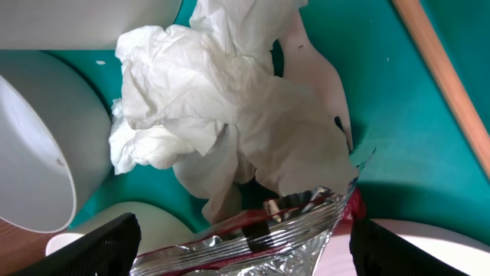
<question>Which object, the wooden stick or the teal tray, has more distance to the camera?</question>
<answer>teal tray</answer>
